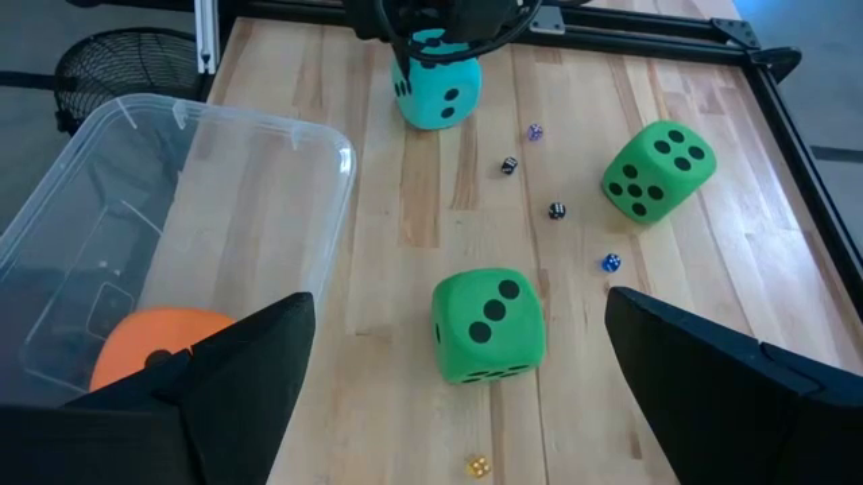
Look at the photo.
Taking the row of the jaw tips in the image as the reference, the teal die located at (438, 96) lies above it.
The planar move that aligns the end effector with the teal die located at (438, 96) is 0 centimetres to the left and 3 centimetres up.
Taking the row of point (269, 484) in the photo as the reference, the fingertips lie above it.
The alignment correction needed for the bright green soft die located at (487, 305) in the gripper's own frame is 3 centimetres to the right and 11 centimetres down.
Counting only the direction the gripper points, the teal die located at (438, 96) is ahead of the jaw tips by 40 centimetres.
